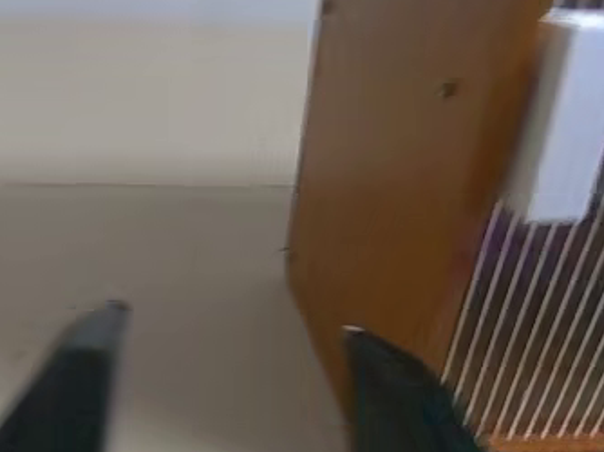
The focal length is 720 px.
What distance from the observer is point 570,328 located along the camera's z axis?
225 millimetres

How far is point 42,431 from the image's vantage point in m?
0.07

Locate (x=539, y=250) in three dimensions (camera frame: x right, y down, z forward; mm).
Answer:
(64, 7, 207)

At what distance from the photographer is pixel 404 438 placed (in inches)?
3.25

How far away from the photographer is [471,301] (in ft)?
0.68

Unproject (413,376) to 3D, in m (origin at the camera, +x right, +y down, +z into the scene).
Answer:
(0.014, 0.019, 0.090)

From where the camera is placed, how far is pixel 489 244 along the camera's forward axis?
19.9 centimetres

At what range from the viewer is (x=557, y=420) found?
0.24 metres

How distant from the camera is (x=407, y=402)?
8.5 centimetres

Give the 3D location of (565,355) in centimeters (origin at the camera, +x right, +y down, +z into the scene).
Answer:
(8.0, 4.0, 23.0)

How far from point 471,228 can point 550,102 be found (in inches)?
1.43

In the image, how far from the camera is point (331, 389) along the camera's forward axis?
0.27 metres

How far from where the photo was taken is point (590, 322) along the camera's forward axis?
8.90 inches
